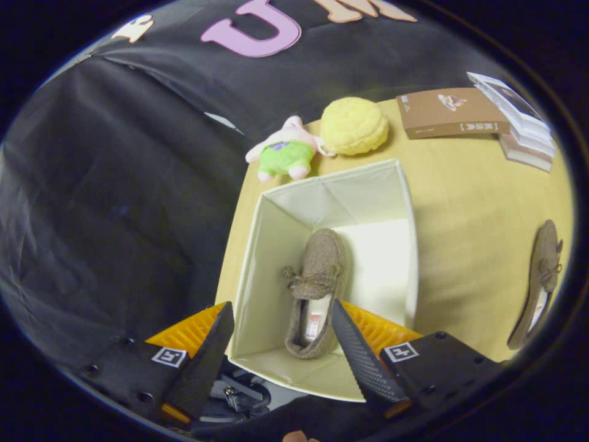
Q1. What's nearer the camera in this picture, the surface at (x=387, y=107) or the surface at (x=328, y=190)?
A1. surface at (x=328, y=190)

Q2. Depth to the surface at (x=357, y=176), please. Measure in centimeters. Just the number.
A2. 21.8

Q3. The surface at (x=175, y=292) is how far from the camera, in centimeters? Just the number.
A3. 56.0

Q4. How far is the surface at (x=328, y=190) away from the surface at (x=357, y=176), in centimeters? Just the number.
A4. 5.0

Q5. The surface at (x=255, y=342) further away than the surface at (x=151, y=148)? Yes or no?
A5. No

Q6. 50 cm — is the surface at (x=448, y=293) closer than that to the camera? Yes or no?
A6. Yes

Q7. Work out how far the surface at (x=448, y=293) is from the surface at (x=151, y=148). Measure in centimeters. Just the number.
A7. 93.8

